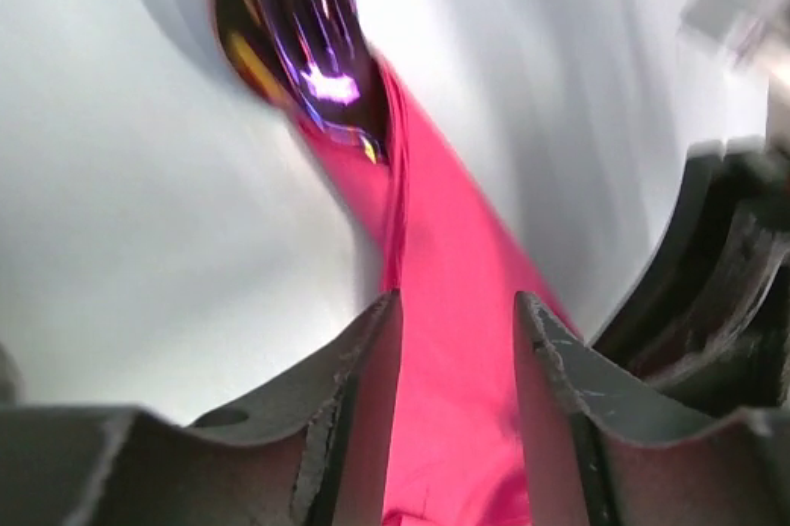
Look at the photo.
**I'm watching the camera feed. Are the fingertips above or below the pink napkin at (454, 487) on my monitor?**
The fingertips appear above the pink napkin at (454, 487) in the picture.

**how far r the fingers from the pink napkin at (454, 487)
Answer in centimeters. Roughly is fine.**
I estimate 10 centimeters.

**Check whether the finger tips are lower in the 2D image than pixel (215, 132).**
Yes.

